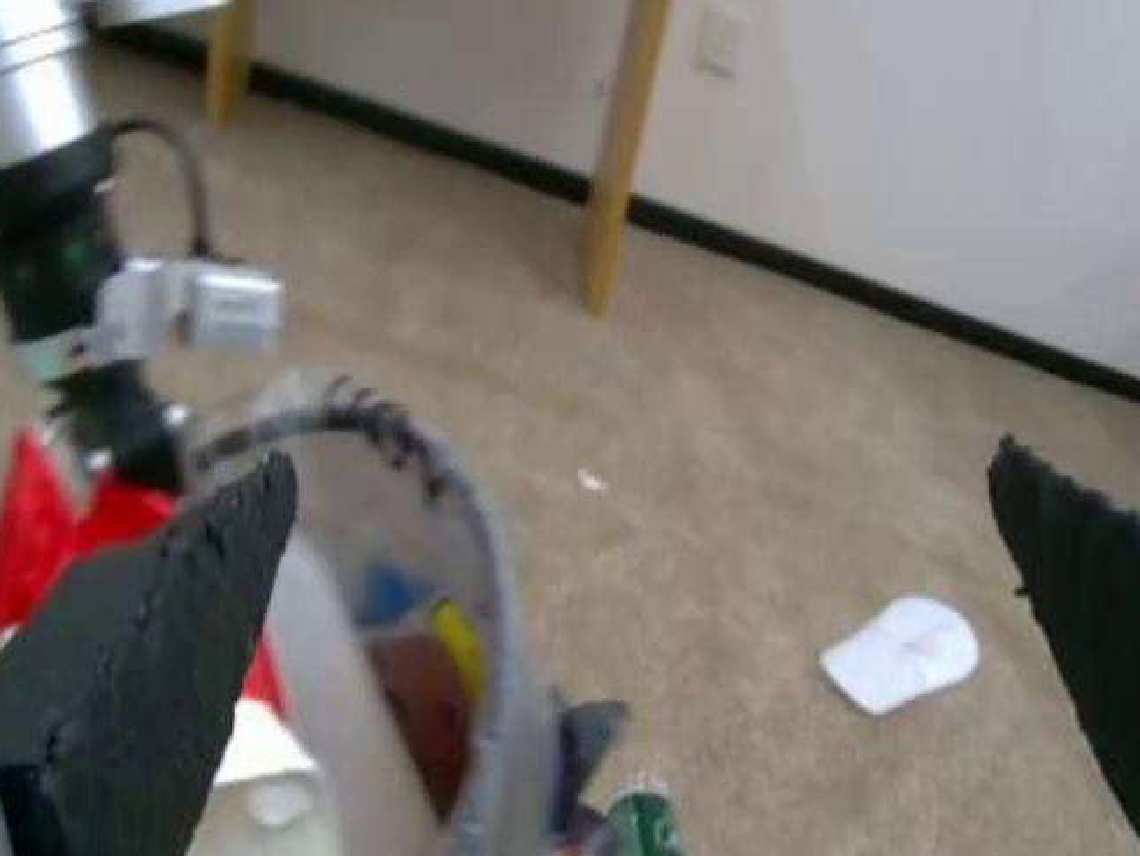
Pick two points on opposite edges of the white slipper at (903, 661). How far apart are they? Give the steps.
True size ~ 10.1 cm
Edges: (881, 616), (921, 696)
Apparent size = sqrt((921 - 881)**2 + (696 - 616)**2) = 89 px
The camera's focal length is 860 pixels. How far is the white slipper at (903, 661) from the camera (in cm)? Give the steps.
Distance = focal length * true size / apparent size = 860 * 10.1 / 89 = 97.6 cm
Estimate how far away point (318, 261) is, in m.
1.349
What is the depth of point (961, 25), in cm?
179.2
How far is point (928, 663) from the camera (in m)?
1.033
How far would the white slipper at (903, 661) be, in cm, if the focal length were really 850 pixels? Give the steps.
Distance = focal length * true size / apparent size = 850 * 10.1 / 89 = 96.5 cm
